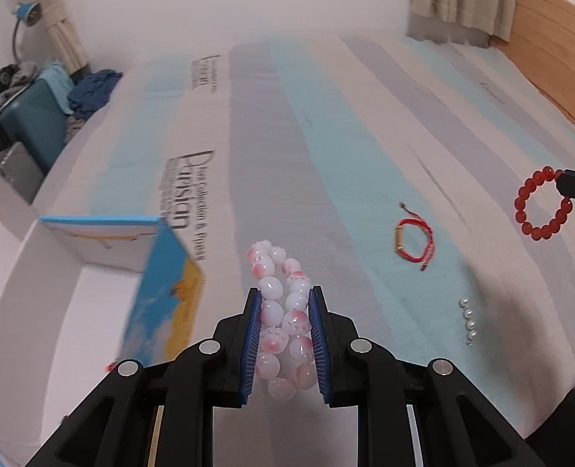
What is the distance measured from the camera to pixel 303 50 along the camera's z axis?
2.635 feet

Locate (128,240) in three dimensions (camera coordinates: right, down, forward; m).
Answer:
(-0.173, 0.008, 0.257)

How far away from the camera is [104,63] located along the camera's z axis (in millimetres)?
767

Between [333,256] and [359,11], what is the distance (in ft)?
3.688

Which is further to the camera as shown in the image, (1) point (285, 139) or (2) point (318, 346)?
(1) point (285, 139)

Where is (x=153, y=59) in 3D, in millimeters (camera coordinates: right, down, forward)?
(-547, -716, 834)

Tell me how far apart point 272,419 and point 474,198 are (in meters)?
0.448

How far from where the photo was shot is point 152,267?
0.668ft

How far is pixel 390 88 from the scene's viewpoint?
649 millimetres

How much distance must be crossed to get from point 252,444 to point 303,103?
2.169 feet

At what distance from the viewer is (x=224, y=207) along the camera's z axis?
0.400 meters

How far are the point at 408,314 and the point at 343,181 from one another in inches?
9.11

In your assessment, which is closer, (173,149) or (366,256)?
(366,256)

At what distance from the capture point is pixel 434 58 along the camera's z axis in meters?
0.795

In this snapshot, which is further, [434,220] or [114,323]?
[434,220]

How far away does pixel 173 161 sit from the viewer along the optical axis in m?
0.498

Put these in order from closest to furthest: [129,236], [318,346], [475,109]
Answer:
[318,346], [129,236], [475,109]

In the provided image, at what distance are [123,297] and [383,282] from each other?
336 millimetres

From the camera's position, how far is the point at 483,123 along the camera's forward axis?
54.5 centimetres

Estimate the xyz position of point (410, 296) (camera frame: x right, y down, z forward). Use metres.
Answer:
(0.147, 0.075, 0.293)

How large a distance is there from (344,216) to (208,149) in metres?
0.311

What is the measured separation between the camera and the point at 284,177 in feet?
1.427

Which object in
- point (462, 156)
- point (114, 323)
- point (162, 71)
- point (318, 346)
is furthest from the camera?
point (162, 71)
